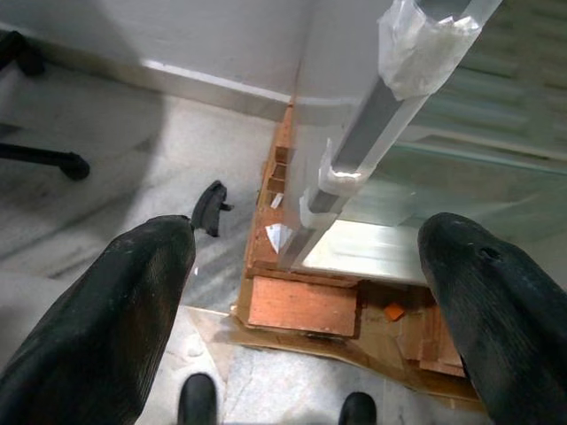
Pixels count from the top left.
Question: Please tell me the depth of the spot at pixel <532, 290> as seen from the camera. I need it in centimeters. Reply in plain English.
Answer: The spot at pixel <532, 290> sits 6.3 cm from the camera.

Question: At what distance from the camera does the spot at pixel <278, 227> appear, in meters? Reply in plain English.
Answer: The range from the camera to the spot at pixel <278, 227> is 0.557 m.

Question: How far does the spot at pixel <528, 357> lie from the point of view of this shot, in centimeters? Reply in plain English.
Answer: The depth of the spot at pixel <528, 357> is 6.0 cm.

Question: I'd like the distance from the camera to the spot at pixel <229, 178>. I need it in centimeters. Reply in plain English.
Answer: Measured from the camera, the spot at pixel <229, 178> is 80.0 cm away.

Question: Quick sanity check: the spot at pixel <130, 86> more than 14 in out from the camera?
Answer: yep

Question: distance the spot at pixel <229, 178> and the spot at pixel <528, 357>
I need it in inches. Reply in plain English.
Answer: The spot at pixel <229, 178> and the spot at pixel <528, 357> are 30.2 in apart.

